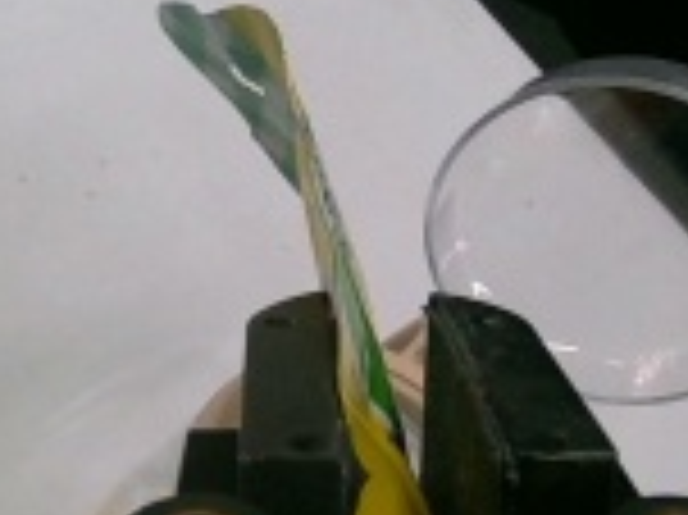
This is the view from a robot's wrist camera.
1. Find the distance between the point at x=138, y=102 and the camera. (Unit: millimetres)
about 357 mm
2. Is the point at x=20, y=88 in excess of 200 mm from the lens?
yes
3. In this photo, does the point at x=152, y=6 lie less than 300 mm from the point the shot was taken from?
no
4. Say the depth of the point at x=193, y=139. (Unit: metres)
about 0.362 m
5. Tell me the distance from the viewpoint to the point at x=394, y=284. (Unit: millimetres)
about 377 mm
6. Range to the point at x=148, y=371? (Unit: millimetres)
about 310 mm
